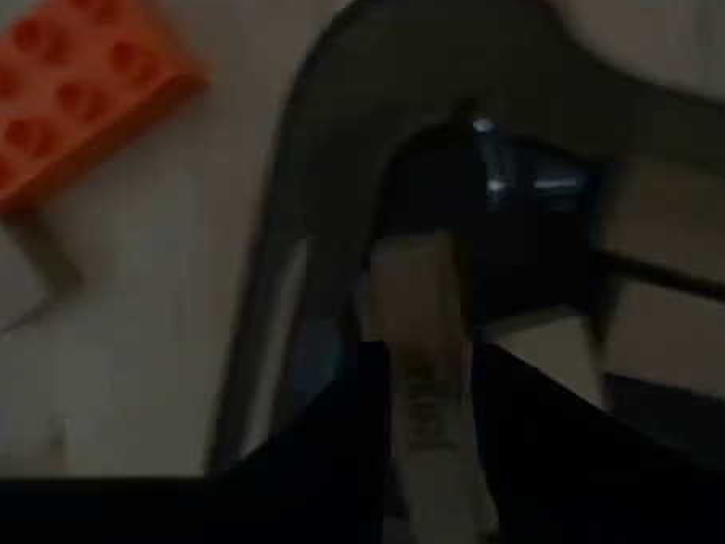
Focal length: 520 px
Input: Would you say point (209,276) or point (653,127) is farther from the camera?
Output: It would be point (209,276).
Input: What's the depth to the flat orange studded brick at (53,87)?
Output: Estimated at 0.126 metres.
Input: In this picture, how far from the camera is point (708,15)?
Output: 0.129 metres or so.
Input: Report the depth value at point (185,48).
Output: Looks like 0.137 metres.
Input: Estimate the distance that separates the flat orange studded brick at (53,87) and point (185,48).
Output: Estimated: 0.033 metres.
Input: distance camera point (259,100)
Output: The camera is 0.143 metres from point (259,100).
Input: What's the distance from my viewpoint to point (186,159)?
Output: Somewhere near 0.148 metres.
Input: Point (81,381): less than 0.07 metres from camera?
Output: no
